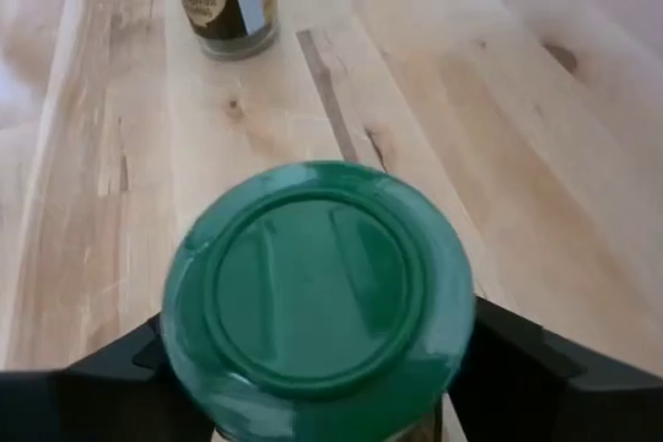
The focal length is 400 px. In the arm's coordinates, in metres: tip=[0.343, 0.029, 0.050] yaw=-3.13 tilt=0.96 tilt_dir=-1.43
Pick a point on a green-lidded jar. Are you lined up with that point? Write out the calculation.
Green-lidded jar: pixel (316, 317)
Spot straight below the gripper: (334, 292)
Offset right in the image: about 0.000 m
Offset up in the image: about -0.021 m
Image right, in the arm's axes = (cos(yaw), sin(yaw)) = (cos(-3.13), sin(-3.13)) = (-1.000, -0.012)
Image up, in the arm's axes = (-sin(yaw), cos(yaw)) = (0.012, -1.000)
Move = offset right * image right + offset up * image up = 0.000 * (-1.000, -0.012) + (-0.021) * (0.012, -1.000) = (0.000, 0.021) m
Goal = tip + move = (0.343, 0.029) + (0.000, 0.021) = (0.343, 0.050) m
Distance to move = sqrt(0.000^2 + 0.021^2) = 0.021 m
Lined up (within 0.02 m)? 0.021 >= 0.02, so no
